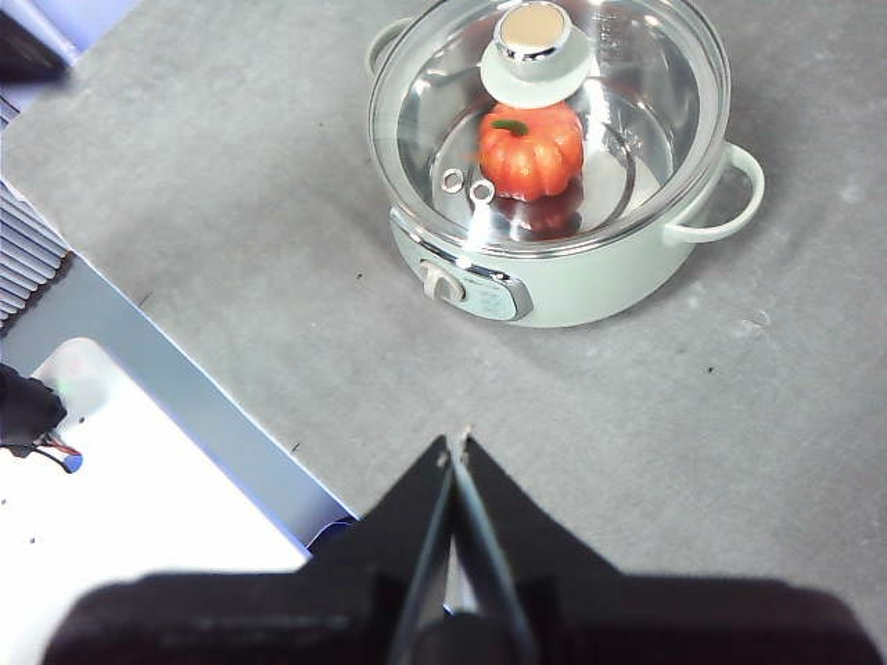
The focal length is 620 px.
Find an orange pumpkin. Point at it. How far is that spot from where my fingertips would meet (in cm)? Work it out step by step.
Where the fingertips would meet: at (454, 450), depth ~ 13.4 cm
Orange pumpkin: at (531, 146), depth ~ 44.5 cm
Ahead = object depth - fingertip depth = 44.5 - 13.4 = 31.1 cm
Right of the fingertips ~ 5.5 cm
Down from the fingertips ~ -15.7 cm
Distance = sqrt(ahead**2 + right**2 + down**2) = sqrt(31.1**2 + 5.5**2 + (-15.7)**2) = 35.3 cm
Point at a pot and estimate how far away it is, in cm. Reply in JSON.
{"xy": [568, 259], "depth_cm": 38.5}
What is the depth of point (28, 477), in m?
0.54
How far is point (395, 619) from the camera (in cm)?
6.9
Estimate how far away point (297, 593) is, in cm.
5.5
